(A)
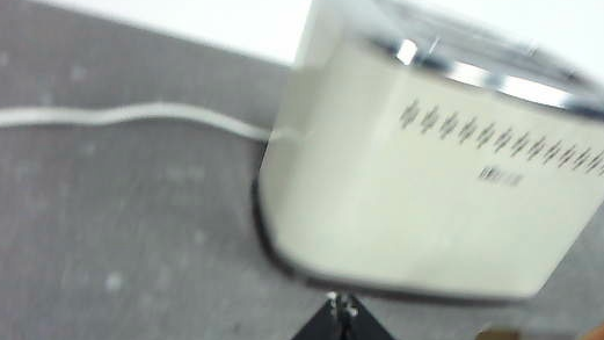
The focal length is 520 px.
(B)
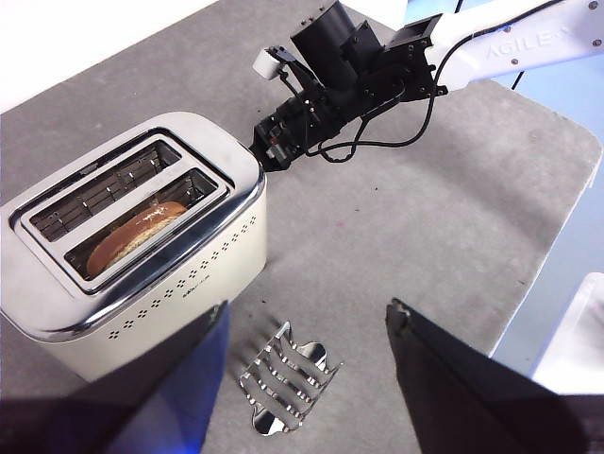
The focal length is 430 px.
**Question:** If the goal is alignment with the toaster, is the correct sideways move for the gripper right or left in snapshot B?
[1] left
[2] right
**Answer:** 1

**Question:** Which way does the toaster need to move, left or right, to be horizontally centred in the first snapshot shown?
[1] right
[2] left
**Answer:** 2

